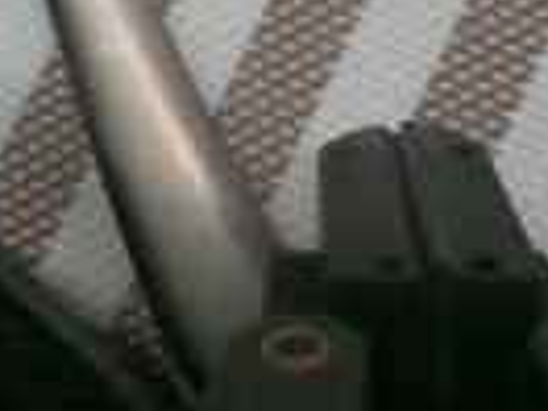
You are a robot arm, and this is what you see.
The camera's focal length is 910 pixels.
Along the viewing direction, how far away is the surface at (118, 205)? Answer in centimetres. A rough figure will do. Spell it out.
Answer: Ten centimetres
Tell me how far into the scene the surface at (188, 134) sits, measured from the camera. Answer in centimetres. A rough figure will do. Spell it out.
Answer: Eleven centimetres
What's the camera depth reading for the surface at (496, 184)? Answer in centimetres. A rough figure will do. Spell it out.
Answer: Eight centimetres
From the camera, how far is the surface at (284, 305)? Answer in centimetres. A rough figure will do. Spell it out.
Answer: Eight centimetres
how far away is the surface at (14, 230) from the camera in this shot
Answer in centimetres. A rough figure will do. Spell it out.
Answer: Twelve centimetres
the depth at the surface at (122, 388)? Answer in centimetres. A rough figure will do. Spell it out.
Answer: Eight centimetres
